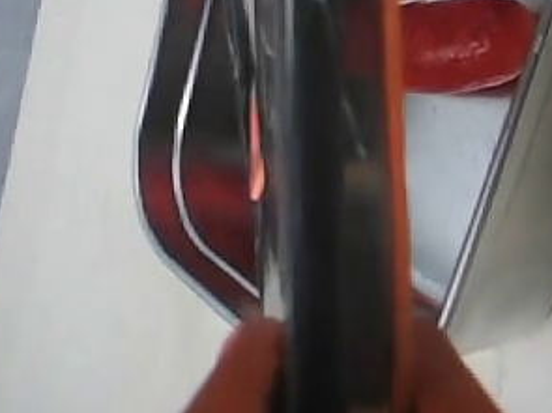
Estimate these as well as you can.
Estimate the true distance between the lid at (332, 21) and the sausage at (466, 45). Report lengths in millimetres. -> 186 millimetres
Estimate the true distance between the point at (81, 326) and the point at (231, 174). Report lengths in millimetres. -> 195 millimetres
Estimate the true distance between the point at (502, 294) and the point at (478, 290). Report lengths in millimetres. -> 16 millimetres
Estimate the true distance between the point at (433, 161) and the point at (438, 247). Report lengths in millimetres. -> 27 millimetres
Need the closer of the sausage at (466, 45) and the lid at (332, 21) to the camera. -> the lid
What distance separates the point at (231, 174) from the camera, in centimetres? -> 31.8 centimetres
